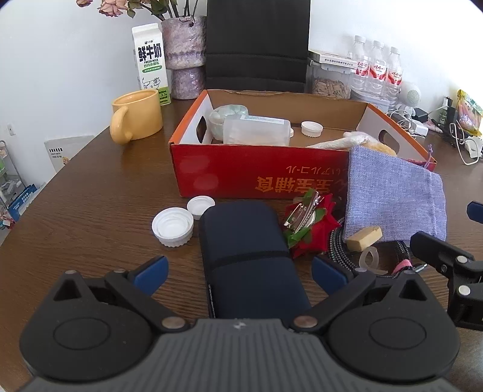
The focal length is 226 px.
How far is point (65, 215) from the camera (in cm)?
23.8
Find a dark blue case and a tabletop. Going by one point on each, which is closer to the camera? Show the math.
Dark blue case: at (247, 250), depth ≈ 17.2 cm
Tabletop: at (90, 217), depth ≈ 23.6 cm
Depths: 17.2 < 23.6
Closer: dark blue case
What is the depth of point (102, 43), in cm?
54.0
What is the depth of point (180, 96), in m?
0.567
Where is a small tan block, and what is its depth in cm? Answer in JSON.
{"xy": [364, 238], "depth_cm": 17.6}
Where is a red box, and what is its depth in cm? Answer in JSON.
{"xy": [259, 175], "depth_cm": 23.3}
